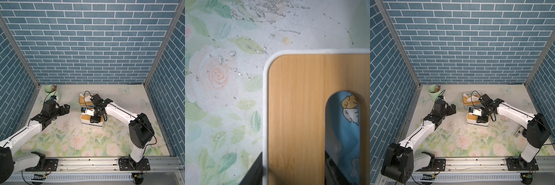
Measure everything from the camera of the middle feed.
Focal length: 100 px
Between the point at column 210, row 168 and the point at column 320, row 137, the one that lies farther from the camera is the point at column 210, row 168.
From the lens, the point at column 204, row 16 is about 22.0 centimetres away.
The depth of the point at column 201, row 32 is 22.0 centimetres.
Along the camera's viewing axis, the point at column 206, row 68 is 21.7 centimetres out.
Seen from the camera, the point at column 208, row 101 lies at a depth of 21.4 centimetres.
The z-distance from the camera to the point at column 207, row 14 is 22.0 centimetres.
